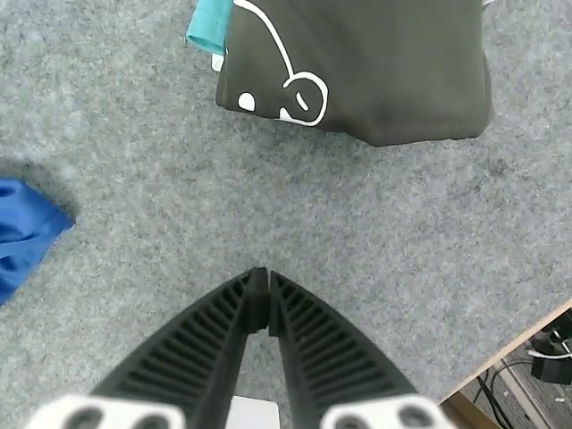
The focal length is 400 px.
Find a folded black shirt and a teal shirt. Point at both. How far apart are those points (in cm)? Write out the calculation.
Folded black shirt: at (357, 63), depth ≈ 20.9 cm
Teal shirt: at (206, 22), depth ≈ 22.8 cm
Difference across the image ≈ 8.7 cm
Depth difference = 22.8 - 20.9 = 1.9 cm
Total distance = √(difference across the image² + depth difference²) = √(8.7² + 1.9²) = 8.9 cm
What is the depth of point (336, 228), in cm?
26.6
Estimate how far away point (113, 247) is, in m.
0.257
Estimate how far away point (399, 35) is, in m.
0.205
